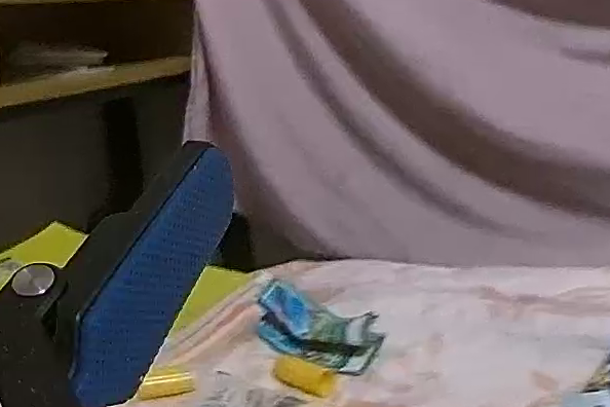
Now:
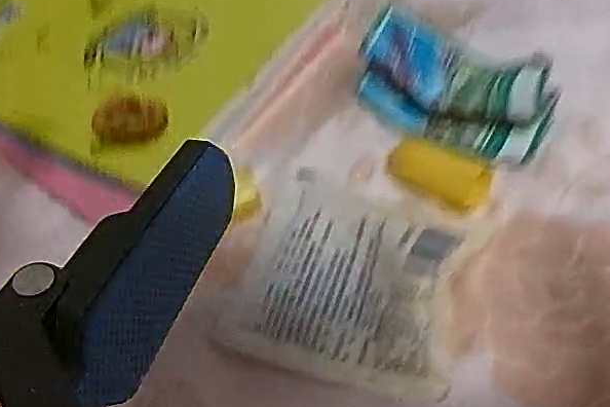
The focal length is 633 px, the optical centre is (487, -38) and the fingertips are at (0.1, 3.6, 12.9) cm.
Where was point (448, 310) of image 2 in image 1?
out of view
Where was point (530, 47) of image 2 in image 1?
[366, 309]
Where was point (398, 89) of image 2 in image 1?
[282, 330]
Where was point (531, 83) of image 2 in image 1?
[357, 324]
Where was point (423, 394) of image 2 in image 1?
out of view
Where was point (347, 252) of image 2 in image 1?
out of view
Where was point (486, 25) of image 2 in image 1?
[343, 298]
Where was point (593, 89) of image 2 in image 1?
[409, 333]
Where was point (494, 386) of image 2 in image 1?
out of view
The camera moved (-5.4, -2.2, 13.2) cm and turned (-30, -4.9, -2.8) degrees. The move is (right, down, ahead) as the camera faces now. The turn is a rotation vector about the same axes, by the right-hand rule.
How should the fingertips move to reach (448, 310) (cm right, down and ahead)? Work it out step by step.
Match in image 1: out of view, so can't triangulate
Depth ≈ 14.7 cm
Right of the camera ≈ -1.0 cm
Down from the camera ≈ 9.1 cm
Offset = (right, down, depth) − fingertips = (-1.0, 9.1, 14.7) − (0.1, 3.6, 12.9) = (-1.1, 5.5, 1.8) cm
Between the fingers? no
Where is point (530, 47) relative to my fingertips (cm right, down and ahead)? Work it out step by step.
Match in image 1: (366, 309)
Lens distortion: too large to triangulate
Depth ≈ 22.6 cm
Right of the camera = (x − centre x) × depth ÷ focal length = (530 − 487) × 22.6 ÷ 633 = 1.5 cm
Down from the camera = (y − centre y) × depth ÷ focal length = (47 − (-38)) × 22.6 ÷ 633 = 3.0 cm
Offset = (right, down, depth) − fingertips = (1.5, 3.0, 22.6) − (0.1, 3.6, 12.9) = (1.4, -0.6, 9.7) cm
Between the fingers? no
